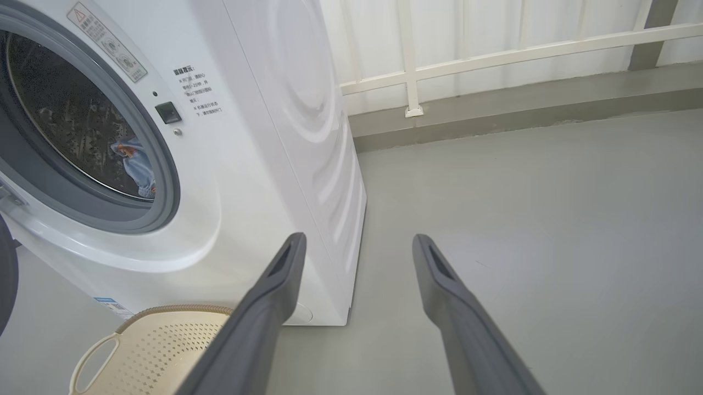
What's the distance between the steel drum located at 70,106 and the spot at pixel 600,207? 1.111 metres.
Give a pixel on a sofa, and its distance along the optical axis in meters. Not in this picture.
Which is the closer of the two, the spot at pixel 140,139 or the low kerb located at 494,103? The spot at pixel 140,139.
